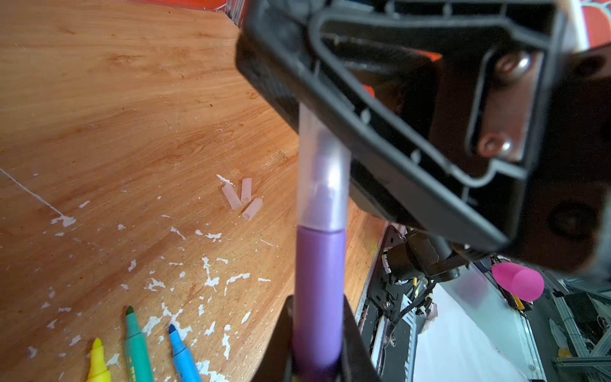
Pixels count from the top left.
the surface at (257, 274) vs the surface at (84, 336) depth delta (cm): 11
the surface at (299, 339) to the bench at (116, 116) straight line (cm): 39
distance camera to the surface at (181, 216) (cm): 28
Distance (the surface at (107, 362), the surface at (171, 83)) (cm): 39
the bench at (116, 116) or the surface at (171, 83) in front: bench at (116, 116)
